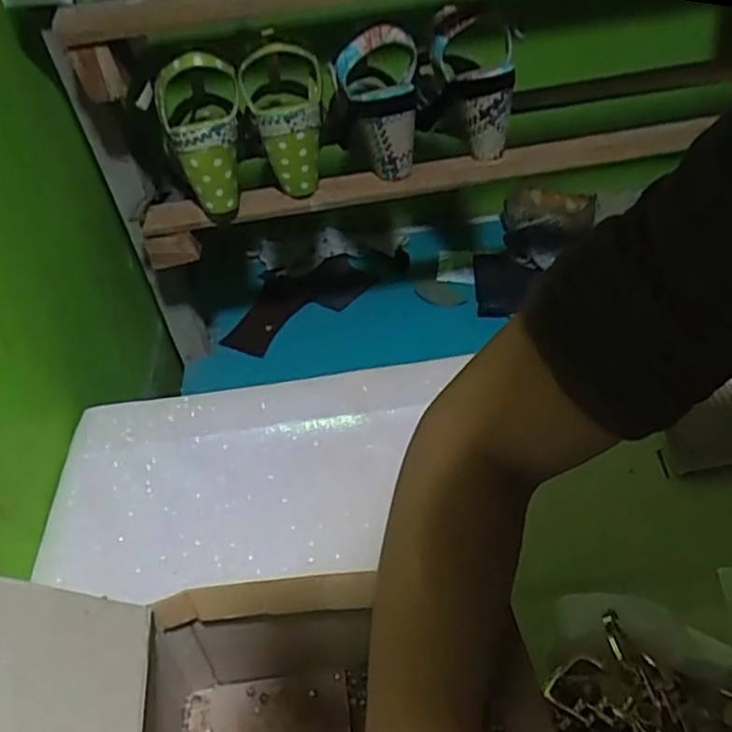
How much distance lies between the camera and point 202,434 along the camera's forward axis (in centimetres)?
59.2

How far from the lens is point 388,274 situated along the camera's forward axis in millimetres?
957

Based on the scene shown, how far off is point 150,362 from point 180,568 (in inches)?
16.46

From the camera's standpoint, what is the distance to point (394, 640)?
0.29 metres

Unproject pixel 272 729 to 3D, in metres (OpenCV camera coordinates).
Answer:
(-0.059, 0.230, 0.423)

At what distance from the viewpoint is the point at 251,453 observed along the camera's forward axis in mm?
580

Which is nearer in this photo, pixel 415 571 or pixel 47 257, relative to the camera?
pixel 415 571

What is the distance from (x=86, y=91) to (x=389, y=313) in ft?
1.48

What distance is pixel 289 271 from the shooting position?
3.272 feet

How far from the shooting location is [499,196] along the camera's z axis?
3.407 feet

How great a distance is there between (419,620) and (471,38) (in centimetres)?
65.1

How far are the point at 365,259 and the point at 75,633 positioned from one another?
73.7 centimetres

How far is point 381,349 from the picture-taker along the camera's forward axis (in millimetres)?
890

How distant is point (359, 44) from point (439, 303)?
39.0cm

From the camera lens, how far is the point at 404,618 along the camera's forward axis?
290 millimetres

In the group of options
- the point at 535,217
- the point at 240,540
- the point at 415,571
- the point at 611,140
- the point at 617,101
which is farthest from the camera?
the point at 535,217

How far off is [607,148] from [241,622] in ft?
1.91

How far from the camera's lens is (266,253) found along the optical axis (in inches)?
39.64

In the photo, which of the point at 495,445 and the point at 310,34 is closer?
the point at 495,445

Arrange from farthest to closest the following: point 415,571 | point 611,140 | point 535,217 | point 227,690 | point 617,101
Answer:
point 535,217, point 617,101, point 611,140, point 227,690, point 415,571

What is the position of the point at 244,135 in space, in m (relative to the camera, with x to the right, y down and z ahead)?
(-0.130, -0.246, 0.717)

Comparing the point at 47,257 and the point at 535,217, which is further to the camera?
the point at 535,217

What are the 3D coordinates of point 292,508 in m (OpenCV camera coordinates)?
(-0.060, 0.116, 0.544)
